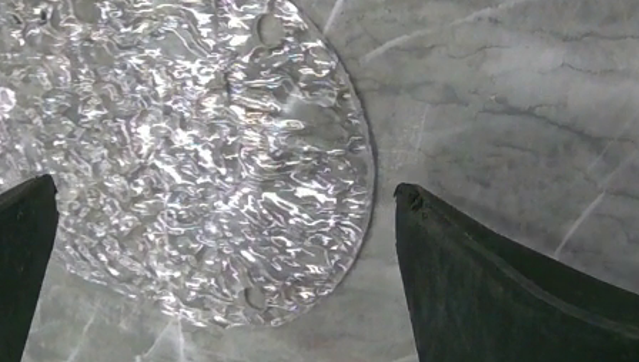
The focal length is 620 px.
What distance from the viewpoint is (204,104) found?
7.18 inches

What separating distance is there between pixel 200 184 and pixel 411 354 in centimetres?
7.9

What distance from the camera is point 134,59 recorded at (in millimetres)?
187

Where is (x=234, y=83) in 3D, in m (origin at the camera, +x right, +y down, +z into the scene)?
(-0.025, -0.028, 0.176)

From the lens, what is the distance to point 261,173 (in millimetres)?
182

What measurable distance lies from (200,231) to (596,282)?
0.131m

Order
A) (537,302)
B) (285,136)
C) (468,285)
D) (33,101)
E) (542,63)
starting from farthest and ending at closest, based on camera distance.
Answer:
(33,101) → (285,136) → (542,63) → (468,285) → (537,302)

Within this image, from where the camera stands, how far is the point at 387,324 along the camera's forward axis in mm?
184

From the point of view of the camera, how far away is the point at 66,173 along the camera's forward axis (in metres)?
0.215

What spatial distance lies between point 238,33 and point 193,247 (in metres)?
0.073

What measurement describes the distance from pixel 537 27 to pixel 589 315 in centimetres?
8.4

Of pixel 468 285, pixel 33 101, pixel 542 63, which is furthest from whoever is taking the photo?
pixel 33 101

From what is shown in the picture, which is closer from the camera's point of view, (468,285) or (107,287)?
(468,285)

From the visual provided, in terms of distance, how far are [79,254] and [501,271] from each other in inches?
6.88

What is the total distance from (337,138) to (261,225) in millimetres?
39

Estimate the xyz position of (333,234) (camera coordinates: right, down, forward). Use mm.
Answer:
(3, 15, 180)

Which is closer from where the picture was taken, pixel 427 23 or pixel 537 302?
pixel 537 302

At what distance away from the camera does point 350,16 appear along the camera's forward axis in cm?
15.7

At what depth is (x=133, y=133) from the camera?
196 millimetres

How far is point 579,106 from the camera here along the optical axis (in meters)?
0.144

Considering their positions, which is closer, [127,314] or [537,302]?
[537,302]

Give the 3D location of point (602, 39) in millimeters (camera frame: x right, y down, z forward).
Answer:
(60, -31, 138)

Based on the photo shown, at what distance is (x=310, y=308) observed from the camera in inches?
7.58
